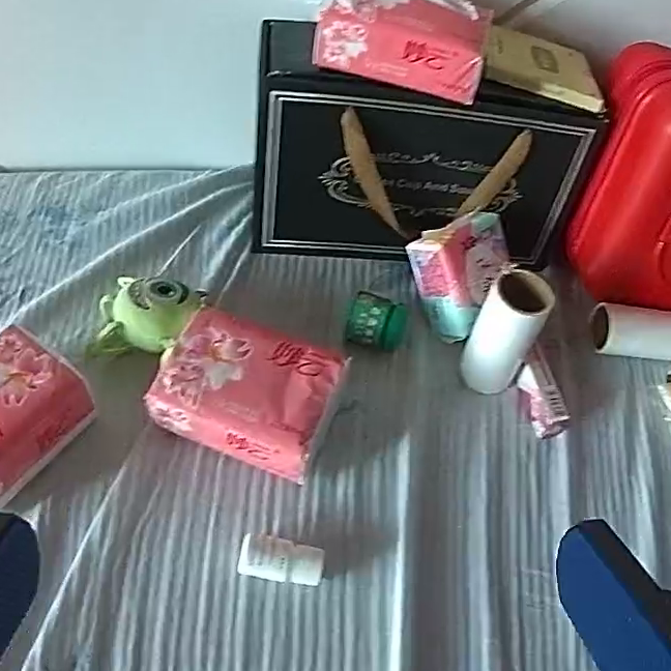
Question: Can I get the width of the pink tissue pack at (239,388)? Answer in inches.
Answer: About 4.8 in

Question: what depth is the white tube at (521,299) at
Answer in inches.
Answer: About 17.6 in

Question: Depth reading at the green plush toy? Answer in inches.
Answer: About 18.0 in

